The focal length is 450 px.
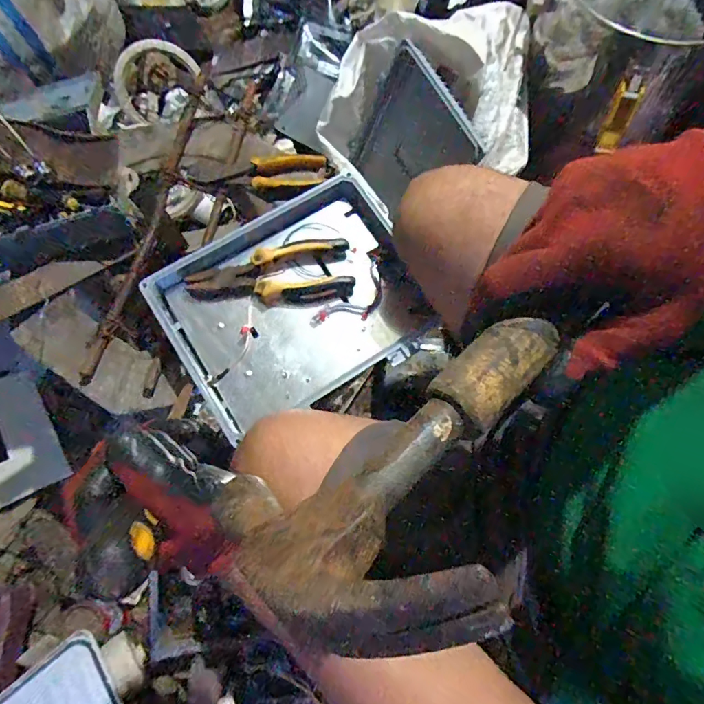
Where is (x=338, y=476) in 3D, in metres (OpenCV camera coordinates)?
(-0.011, 0.099, 0.357)

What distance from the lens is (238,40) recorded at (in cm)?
110.9

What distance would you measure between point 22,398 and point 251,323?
2.049ft

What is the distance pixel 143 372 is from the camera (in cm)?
52.1

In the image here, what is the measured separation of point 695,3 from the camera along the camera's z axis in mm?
669

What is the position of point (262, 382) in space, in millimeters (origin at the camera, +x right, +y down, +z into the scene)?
(-99, 34, 501)

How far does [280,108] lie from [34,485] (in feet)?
2.942

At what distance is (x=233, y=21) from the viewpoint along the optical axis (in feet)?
3.623

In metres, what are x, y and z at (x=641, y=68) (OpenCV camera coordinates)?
(0.419, -0.409, 0.663)

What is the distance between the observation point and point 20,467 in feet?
2.712

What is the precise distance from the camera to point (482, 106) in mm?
680

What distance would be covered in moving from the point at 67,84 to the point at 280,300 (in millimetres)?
443

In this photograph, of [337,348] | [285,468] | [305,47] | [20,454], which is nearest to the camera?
[285,468]

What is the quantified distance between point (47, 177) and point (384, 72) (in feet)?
1.662

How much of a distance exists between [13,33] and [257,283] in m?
0.703

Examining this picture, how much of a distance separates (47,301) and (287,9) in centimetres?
93.9

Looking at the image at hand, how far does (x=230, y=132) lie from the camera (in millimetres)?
627

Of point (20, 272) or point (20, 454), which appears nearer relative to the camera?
point (20, 272)

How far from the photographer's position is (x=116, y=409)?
1.649 ft

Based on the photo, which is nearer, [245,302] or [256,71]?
[245,302]

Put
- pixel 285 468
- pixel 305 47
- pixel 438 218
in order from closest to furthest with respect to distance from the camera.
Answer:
pixel 285 468 < pixel 438 218 < pixel 305 47

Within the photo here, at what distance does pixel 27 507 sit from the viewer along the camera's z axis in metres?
0.808
